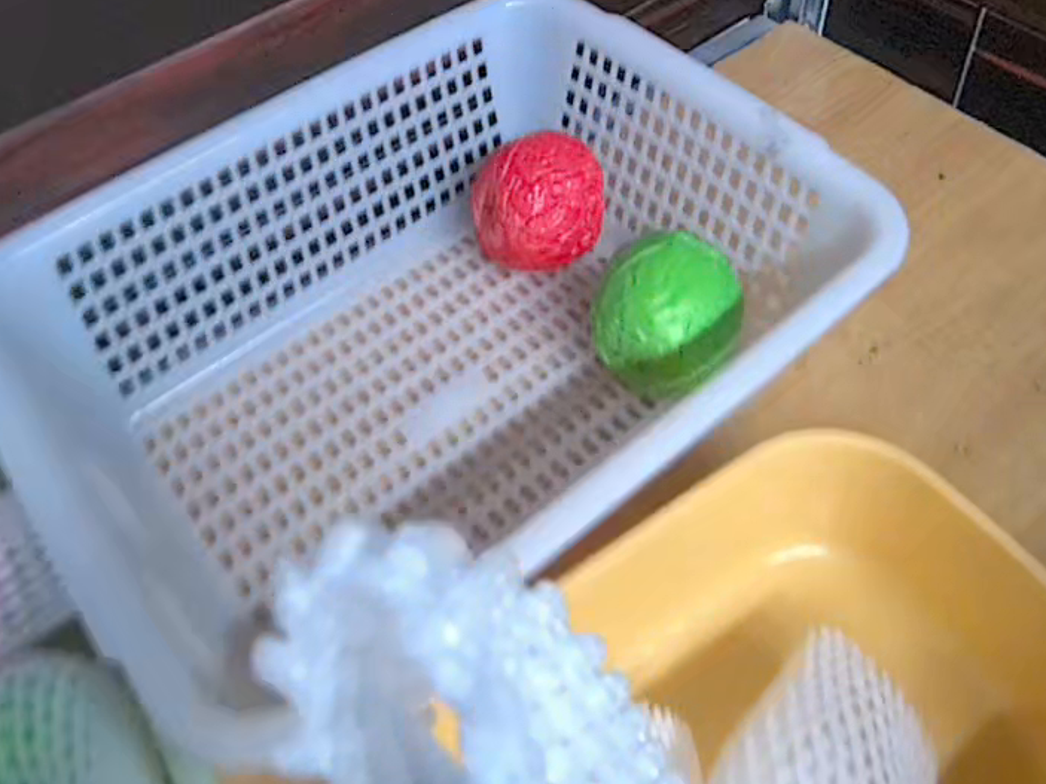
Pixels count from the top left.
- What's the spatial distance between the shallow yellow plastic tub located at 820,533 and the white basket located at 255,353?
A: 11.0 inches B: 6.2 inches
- A
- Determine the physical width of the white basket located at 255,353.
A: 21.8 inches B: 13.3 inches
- B
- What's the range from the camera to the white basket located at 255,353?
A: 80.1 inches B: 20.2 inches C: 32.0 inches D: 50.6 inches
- B
